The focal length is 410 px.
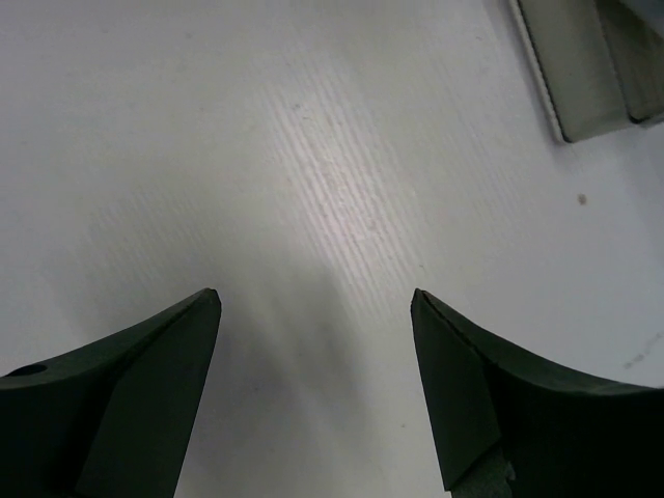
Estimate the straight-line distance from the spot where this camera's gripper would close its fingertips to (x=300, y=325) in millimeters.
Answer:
90

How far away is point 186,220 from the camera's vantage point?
0.742 ft

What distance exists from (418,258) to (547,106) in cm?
12.6

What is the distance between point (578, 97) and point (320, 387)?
22.2cm

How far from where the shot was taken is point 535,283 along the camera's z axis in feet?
0.831

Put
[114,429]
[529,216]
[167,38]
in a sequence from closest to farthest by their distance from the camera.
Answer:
1. [114,429]
2. [167,38]
3. [529,216]

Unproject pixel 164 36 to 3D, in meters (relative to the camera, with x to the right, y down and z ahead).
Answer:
(-0.093, -0.121, 0.222)

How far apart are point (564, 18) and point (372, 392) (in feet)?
0.775

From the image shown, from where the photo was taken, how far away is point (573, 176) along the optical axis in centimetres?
25.4

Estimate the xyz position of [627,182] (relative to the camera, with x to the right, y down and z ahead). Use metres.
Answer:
(0.190, -0.047, 0.259)

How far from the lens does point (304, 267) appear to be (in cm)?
23.5

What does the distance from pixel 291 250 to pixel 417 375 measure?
0.351ft

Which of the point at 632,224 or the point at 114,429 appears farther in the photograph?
the point at 632,224

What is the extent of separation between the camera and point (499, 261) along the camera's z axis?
25.0 cm

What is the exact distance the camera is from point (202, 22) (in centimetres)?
22.5

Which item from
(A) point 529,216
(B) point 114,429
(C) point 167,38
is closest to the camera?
(B) point 114,429

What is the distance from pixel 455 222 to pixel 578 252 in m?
0.084

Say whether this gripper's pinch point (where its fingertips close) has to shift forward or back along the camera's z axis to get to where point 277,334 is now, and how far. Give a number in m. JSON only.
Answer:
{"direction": "forward", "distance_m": 0.085}

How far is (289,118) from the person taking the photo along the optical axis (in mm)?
232

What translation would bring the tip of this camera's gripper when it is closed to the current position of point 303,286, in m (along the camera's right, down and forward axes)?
(-0.010, 0.002, 0.086)

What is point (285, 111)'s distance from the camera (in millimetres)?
232

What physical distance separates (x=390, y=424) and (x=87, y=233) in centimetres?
20.5

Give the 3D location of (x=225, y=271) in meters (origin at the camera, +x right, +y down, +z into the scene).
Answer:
(-0.060, 0.009, 0.230)

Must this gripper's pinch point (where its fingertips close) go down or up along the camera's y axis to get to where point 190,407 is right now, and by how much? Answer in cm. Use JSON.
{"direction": "down", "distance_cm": 2.9}

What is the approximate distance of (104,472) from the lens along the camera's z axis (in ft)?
0.252

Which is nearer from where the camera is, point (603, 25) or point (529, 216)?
point (603, 25)

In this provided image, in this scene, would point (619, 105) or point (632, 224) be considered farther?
point (632, 224)
